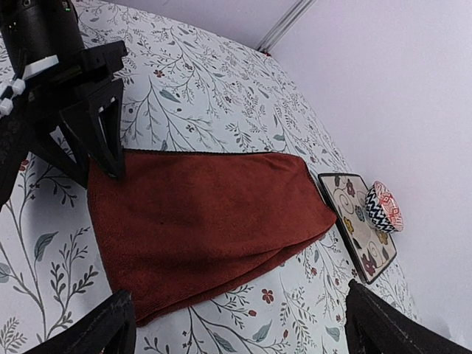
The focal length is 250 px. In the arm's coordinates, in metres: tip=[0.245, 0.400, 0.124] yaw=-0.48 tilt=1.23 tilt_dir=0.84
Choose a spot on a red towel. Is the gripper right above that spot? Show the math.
Red towel: at (192, 225)
Going straight down, the gripper lands at: (155, 323)
Gap right in the image ≈ 0.020 m
Gap up in the image ≈ 0.093 m
Image right, in the arm's axes = (cos(yaw), sin(yaw)) = (cos(-0.48), sin(-0.48)) = (0.887, -0.462)
Image up, in the arm's axes = (-sin(yaw), cos(yaw)) = (0.462, 0.887)
Move = gap right × image right + gap up × image up = 0.020 × (0.887, -0.462) + 0.093 × (0.462, 0.887) = (0.061, 0.073) m
Target = tip + move = (0.245, 0.400) + (0.061, 0.073) = (0.306, 0.473) m
Length of the move = √(0.061² + 0.073²) = 0.095 m
Lined up (within 0.02 m)? 0.095 ≥ 0.02, so no
